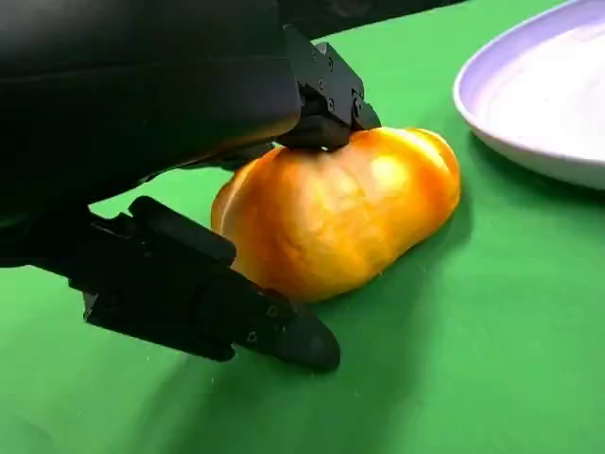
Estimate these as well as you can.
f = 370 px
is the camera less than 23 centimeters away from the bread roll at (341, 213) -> Yep.
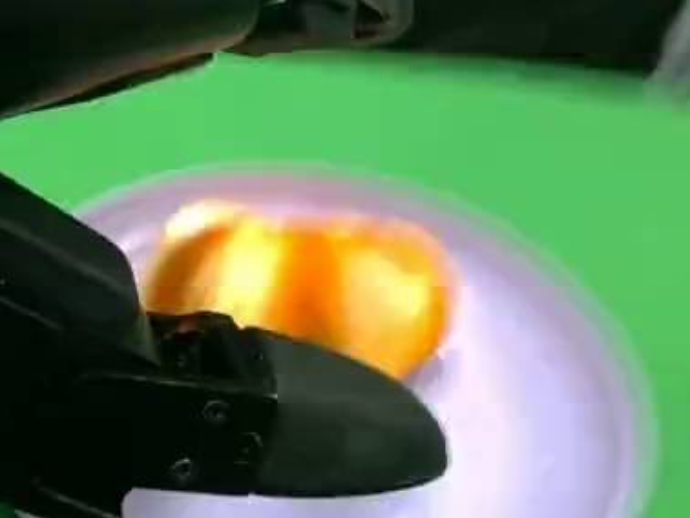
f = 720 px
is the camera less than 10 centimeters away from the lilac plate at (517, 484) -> Nope.
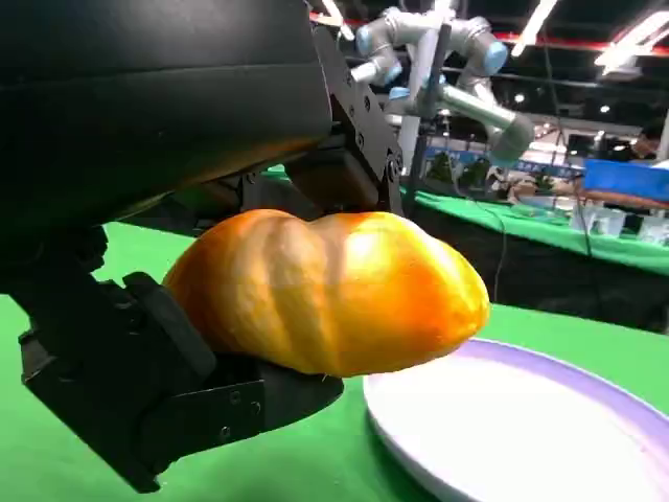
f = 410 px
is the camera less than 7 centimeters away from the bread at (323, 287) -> Nope.
